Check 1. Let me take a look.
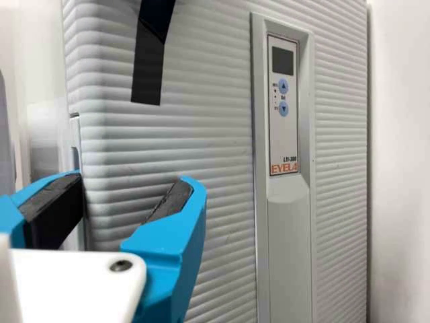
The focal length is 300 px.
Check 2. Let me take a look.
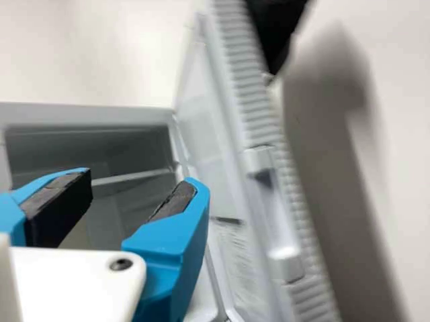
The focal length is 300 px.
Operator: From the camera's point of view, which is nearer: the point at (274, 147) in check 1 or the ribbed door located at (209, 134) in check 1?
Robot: The ribbed door located at (209, 134) in check 1.
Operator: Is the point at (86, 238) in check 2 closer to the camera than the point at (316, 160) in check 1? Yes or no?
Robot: No.
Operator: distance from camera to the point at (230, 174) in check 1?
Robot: About 0.171 m.
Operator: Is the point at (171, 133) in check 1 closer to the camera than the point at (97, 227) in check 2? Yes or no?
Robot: Yes.
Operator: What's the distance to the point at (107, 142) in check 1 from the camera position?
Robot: About 0.122 m.
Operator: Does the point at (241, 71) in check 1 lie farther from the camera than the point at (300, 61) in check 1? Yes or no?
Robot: No.
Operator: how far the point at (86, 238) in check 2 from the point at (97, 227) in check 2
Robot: About 0.015 m.
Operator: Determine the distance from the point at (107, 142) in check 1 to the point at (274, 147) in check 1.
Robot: About 0.106 m.
